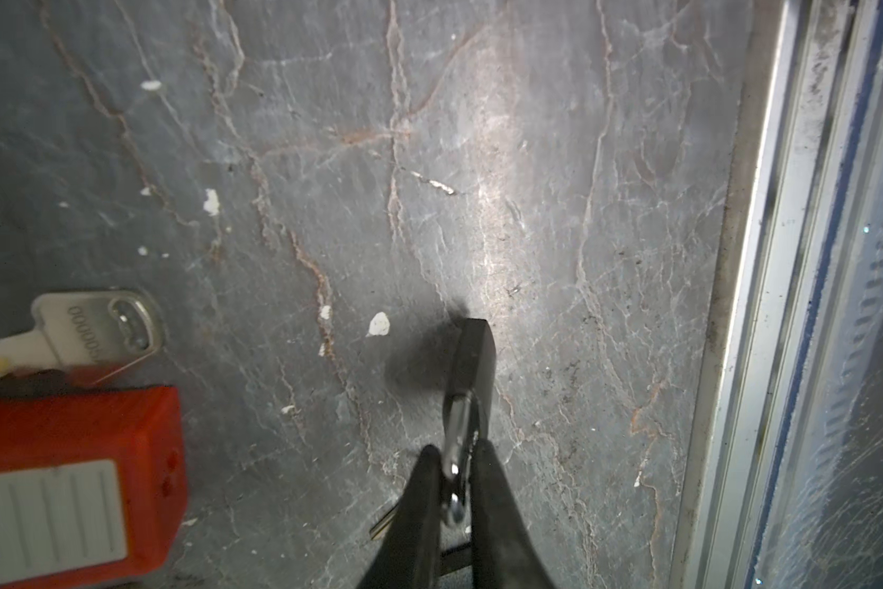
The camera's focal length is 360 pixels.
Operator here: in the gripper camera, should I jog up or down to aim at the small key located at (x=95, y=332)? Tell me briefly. Shift up, then it points at the small key located at (x=95, y=332).
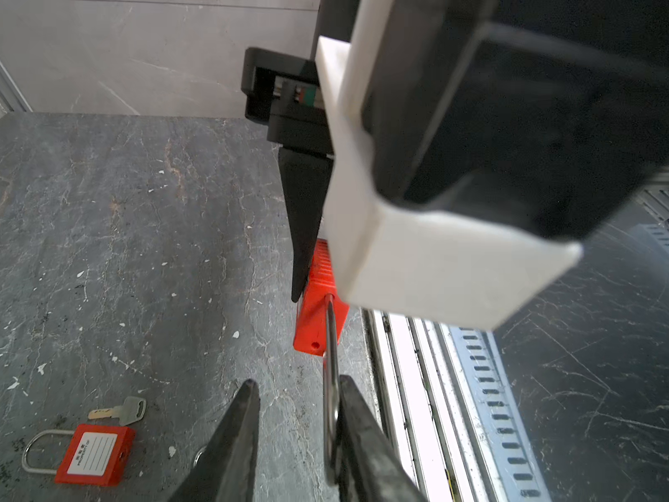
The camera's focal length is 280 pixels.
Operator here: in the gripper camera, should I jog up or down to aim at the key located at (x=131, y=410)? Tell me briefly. Shift down, then it points at the key located at (x=131, y=410).
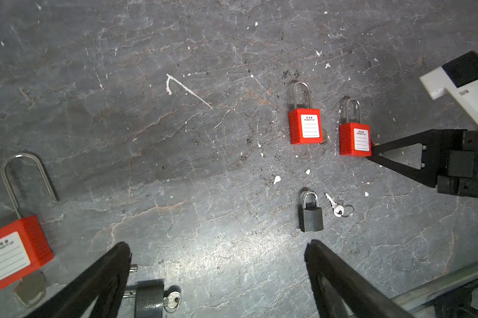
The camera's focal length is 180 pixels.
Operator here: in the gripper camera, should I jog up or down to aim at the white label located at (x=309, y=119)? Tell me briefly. Shift up, then it points at the white label located at (x=309, y=119).
